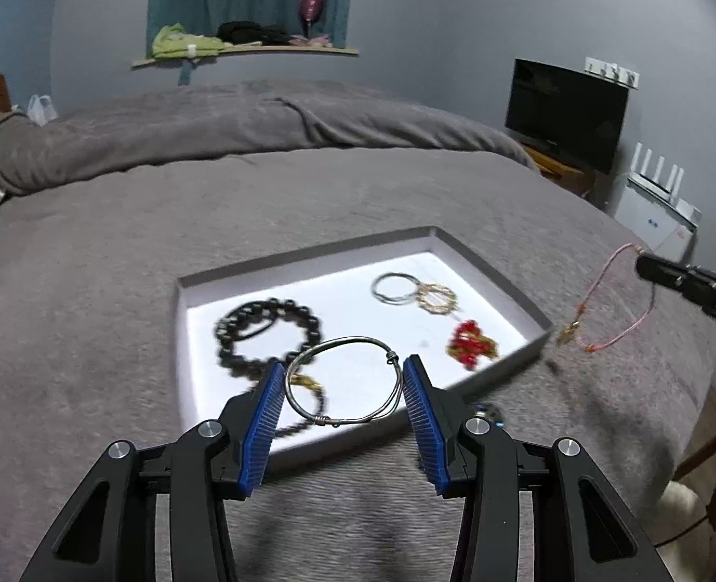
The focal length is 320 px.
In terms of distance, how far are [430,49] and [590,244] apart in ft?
8.193

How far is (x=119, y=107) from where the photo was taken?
0.775m

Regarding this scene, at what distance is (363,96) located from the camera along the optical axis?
1082 millimetres

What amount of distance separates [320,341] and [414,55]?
105.83 inches

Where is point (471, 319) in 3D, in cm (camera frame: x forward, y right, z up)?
(29.3, 10.9, -2.7)

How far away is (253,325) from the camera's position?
0.271 meters

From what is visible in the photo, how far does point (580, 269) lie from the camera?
1.266 feet

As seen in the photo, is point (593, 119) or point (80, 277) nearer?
point (80, 277)

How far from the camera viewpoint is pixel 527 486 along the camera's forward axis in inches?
2.51

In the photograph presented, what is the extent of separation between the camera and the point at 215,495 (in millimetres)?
56

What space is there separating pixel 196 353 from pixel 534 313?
299 mm

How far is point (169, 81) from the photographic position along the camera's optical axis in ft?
4.921

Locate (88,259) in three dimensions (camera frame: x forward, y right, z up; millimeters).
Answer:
(320, -367, 43)

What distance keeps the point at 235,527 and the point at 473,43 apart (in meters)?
2.679

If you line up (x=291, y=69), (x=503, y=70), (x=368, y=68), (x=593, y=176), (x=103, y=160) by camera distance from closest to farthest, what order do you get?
1. (x=103, y=160)
2. (x=593, y=176)
3. (x=503, y=70)
4. (x=291, y=69)
5. (x=368, y=68)

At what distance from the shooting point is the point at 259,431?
0.264 ft

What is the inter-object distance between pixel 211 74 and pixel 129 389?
2.241m

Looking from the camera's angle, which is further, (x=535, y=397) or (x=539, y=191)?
(x=539, y=191)

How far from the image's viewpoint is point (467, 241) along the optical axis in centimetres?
41.9

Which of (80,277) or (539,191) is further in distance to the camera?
(539,191)

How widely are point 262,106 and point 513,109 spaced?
1455mm

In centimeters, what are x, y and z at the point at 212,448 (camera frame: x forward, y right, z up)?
(6.8, -3.7, -4.0)

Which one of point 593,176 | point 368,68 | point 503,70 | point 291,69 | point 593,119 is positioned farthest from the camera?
point 368,68
